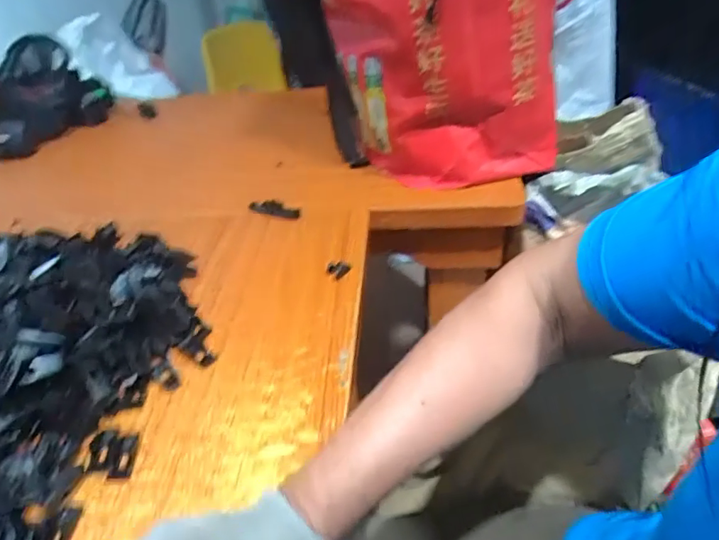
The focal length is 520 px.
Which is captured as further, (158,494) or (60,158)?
(60,158)

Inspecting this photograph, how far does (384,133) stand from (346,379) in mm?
386

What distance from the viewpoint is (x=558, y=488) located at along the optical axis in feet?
1.714

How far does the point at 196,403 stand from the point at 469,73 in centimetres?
48.8

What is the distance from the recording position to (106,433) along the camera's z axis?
0.425 m

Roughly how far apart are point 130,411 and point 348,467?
0.758ft

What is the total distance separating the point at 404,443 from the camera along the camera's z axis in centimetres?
31.2

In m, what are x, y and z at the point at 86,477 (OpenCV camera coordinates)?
(-0.209, 0.158, 0.392)

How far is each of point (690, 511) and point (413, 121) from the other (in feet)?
1.683

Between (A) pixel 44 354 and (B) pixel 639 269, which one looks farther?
(A) pixel 44 354

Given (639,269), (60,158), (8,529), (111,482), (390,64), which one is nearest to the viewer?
(639,269)

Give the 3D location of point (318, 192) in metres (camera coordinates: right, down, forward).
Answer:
(-0.057, -0.107, 0.719)

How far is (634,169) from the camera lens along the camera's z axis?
952mm

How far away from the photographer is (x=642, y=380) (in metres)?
0.424

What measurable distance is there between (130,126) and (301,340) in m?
0.724

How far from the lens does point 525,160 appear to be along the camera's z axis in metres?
0.720

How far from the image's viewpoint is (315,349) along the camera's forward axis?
485 mm

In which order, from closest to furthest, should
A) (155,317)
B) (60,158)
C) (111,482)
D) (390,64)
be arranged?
(111,482), (155,317), (390,64), (60,158)

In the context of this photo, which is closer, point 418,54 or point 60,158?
point 418,54

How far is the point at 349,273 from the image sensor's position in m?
0.572

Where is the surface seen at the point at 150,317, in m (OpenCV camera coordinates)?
(-0.197, 0.045, 0.485)

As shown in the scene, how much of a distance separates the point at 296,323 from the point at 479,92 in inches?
14.56

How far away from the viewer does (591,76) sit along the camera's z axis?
46.16 inches
